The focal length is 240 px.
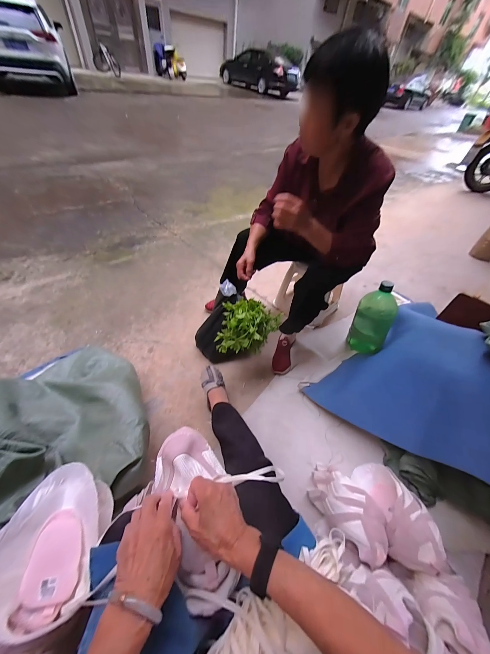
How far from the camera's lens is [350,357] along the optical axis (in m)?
1.08

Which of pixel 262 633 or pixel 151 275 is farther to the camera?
pixel 151 275

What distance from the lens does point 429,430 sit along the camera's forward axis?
2.441 feet

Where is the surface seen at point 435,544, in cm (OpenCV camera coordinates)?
(43.3, 49.5, 54.0)

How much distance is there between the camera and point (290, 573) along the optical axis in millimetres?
288

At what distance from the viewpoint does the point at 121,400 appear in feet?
2.43

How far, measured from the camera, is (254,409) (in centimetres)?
93.1

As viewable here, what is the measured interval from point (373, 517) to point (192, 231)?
213.4cm

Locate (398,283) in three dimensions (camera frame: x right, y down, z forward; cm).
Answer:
(108.2, -30.2, 167.1)

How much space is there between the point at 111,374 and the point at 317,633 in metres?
0.84

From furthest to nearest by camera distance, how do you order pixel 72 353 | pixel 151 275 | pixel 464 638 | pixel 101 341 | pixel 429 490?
1. pixel 151 275
2. pixel 101 341
3. pixel 72 353
4. pixel 429 490
5. pixel 464 638

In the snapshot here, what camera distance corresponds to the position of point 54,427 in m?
0.71

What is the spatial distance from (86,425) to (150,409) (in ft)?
0.69

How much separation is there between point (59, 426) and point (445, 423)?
1.18 m

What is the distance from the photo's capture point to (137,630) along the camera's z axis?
0.25 metres

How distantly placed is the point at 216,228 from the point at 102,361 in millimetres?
1504

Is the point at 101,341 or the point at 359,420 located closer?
the point at 359,420

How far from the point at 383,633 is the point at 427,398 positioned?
720mm

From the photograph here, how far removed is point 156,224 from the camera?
213.7cm

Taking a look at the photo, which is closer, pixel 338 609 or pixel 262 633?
pixel 338 609

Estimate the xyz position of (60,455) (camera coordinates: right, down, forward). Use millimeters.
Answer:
(-517, 359, 667)

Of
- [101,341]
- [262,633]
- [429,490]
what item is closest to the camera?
[262,633]

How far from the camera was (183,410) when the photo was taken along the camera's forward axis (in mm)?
925
